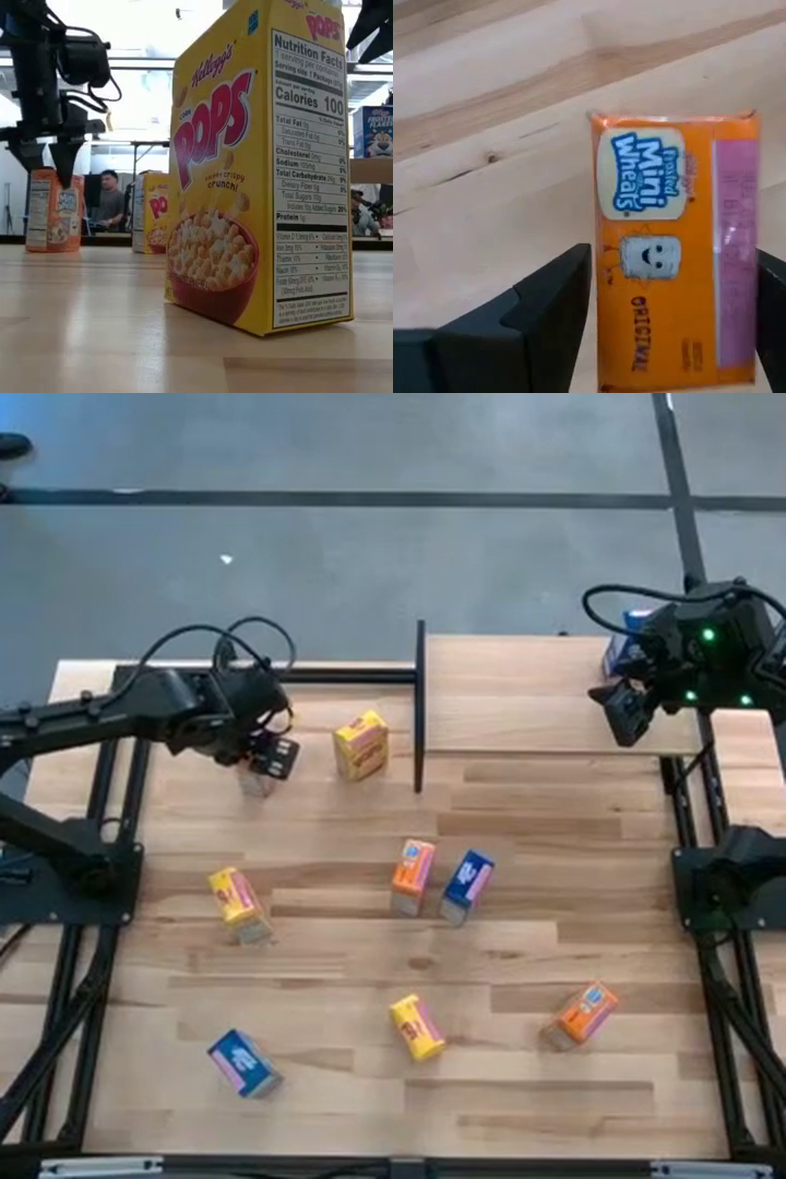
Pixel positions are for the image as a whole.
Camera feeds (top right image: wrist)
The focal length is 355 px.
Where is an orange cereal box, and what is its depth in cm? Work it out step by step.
Position in the image: (675, 246)
Opposite edges: (596, 253), (754, 253)
Span in the image = 754 - 596 = 158 px
Physical span ≈ 3.9 cm
Distance = focal length · physical span / span in the image = 355 · 3.9 / 158 = 8.8 cm
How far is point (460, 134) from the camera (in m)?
0.208
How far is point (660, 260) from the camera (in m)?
0.085
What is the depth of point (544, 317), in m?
0.065
